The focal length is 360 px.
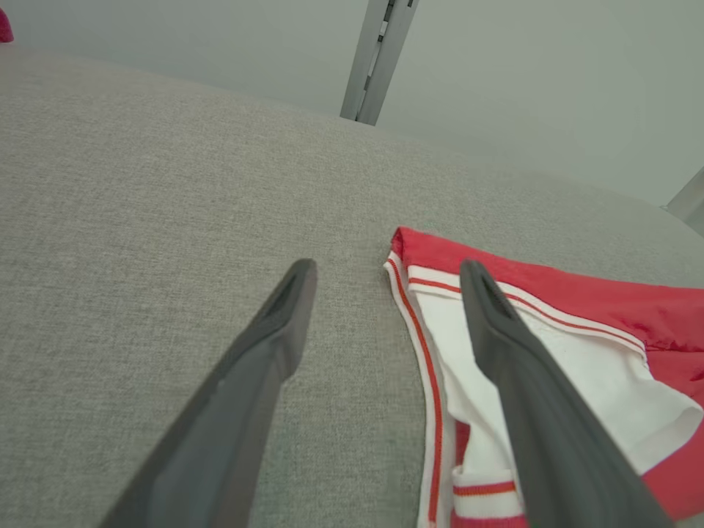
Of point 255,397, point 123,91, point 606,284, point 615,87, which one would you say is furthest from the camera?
point 615,87

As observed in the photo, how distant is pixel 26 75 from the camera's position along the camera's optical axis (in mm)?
287

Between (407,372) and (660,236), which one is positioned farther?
(660,236)

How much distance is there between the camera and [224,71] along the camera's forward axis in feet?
2.02

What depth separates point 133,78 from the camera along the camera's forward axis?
0.33 m

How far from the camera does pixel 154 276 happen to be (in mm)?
184

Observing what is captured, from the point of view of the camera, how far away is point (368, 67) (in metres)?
0.64

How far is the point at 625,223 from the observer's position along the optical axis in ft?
1.36

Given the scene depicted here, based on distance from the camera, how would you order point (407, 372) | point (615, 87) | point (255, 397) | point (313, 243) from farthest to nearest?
1. point (615, 87)
2. point (313, 243)
3. point (407, 372)
4. point (255, 397)

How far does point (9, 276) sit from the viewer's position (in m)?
0.16

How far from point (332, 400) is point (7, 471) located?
11.7 centimetres

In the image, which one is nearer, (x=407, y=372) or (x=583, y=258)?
(x=407, y=372)

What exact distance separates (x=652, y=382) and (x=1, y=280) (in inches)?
13.91

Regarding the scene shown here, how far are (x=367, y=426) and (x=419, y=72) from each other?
2.197 ft

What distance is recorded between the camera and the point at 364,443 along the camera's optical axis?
159mm

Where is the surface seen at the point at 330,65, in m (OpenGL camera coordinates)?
(-0.038, 0.357, -0.628)

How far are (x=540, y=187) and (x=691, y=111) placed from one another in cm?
76.1

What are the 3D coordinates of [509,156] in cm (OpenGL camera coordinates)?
(37.2, 25.5, -80.8)

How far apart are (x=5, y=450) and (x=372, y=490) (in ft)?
0.44

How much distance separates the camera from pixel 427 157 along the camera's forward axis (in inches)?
14.85

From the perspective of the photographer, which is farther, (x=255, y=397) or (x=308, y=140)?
(x=308, y=140)

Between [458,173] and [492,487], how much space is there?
0.969ft

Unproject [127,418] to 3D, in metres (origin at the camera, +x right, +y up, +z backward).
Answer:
(-0.086, -0.060, -0.142)
